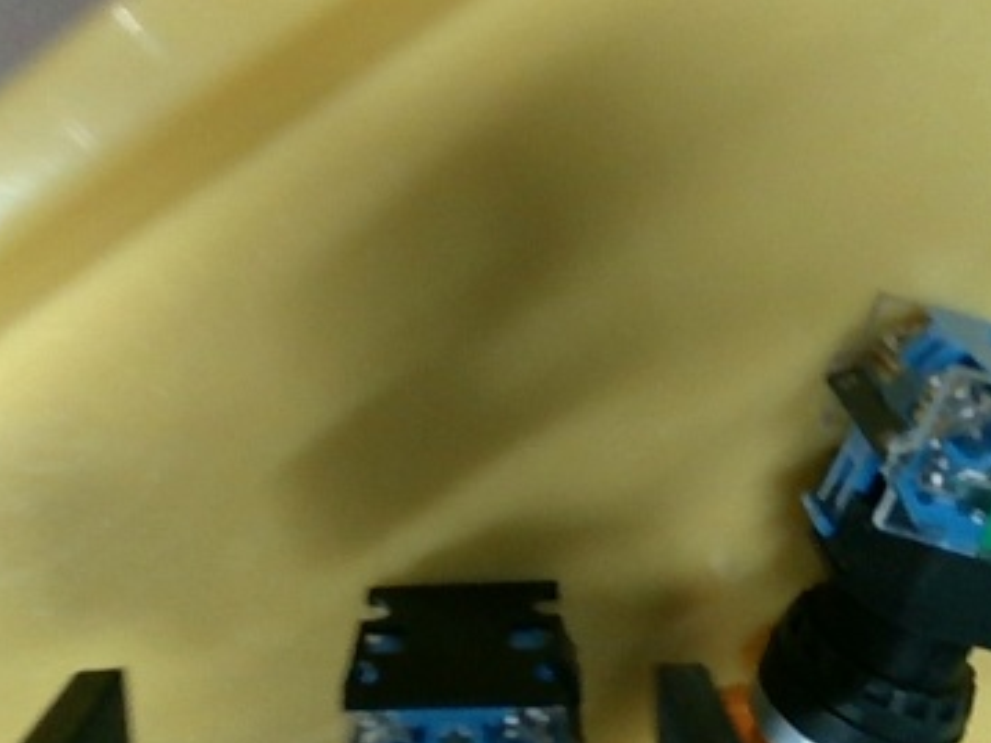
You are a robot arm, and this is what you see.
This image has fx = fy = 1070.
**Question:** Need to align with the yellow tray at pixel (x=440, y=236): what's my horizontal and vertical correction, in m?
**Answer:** right 0.008, up 0.071

